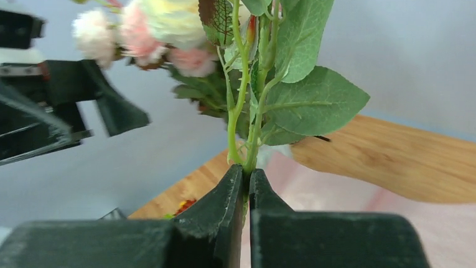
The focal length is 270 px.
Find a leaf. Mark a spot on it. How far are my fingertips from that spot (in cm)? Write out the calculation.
Where the fingertips would meet: pixel (247, 171), depth ≈ 14.9 cm
Leaf: pixel (313, 106), depth ≈ 11.5 cm
Forward = object depth - fingertip depth = 11.5 - 14.9 = -3.4 cm
Right of the fingertips ≈ 2.9 cm
Down from the fingertips ≈ -3.2 cm
Straight-line distance = √(forward² + right² + down²) = √((-3.4)² + 2.9² + (-3.2)²) = 5.5 cm
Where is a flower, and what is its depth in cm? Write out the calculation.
Pixel: (93, 34)
Edge pixels: (85, 12), (105, 68)
Apparent span = √((105 - 85)² + (68 - 12)²) = 59 px
Real span ≈ 6.9 cm
Depth = focal length · real span / apparent span = 270 · 6.9 / 59 = 31.6 cm
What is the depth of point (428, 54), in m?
0.575
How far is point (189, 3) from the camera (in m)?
0.211
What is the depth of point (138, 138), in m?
0.790
